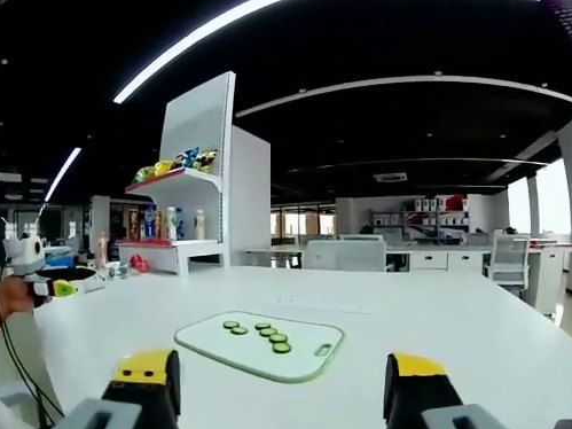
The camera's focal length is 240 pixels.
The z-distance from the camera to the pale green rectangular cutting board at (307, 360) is 307 millimeters.
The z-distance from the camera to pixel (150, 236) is 1243 millimeters.
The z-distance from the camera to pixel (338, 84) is 2733 millimeters.
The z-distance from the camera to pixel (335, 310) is 557 millimeters.
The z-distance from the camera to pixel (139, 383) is 64 millimeters.
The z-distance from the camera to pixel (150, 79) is 2065 millimeters.
